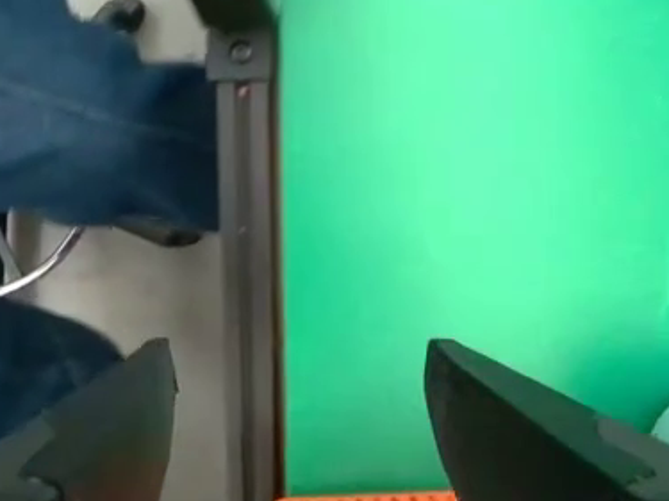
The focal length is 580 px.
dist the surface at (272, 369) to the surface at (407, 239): 7.4 centimeters
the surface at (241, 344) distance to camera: 23.1 centimeters
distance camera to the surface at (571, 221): 23.9 centimeters
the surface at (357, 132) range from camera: 23.0 centimeters
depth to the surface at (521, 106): 23.5 centimeters
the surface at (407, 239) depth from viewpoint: 23.4 centimeters
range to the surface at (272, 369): 23.3 centimeters
